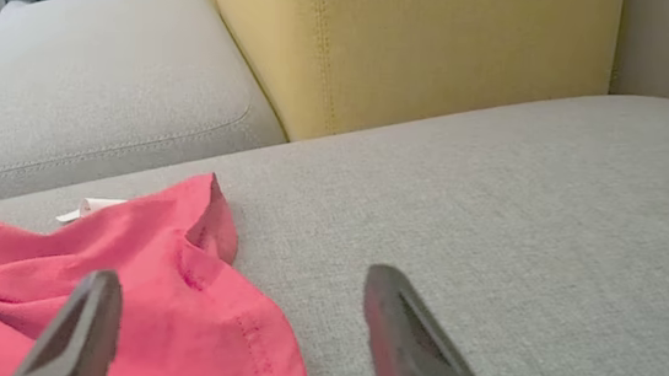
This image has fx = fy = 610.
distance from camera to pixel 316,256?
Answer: Roughly 30 centimetres.
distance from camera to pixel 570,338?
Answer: Roughly 24 centimetres.
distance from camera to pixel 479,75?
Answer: Roughly 59 centimetres.
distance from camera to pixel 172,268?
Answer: Roughly 26 centimetres.
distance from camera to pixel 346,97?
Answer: Roughly 58 centimetres.
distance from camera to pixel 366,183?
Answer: Roughly 37 centimetres.
